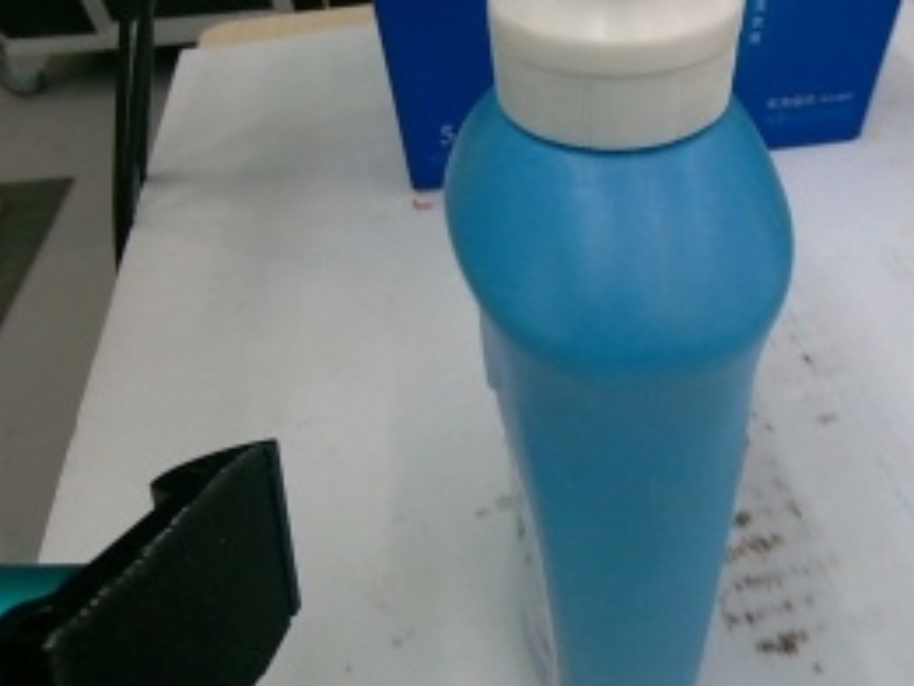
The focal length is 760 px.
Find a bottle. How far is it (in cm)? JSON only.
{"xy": [618, 225], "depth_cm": 9.9}
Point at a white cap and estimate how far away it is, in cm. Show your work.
Location: (614, 68)
Edge pixels: (495, 75), (730, 75)
Span in the image = 730 - 495 = 235 px
Real span ≈ 3.0 cm
Distance from the camera = focal length · real span / span in the image = 760 · 3.0 / 235 = 9.7 cm
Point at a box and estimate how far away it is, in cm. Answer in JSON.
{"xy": [814, 43], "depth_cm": 36.9}
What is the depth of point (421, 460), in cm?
28.5
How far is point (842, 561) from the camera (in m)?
0.254
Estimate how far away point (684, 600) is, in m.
0.164
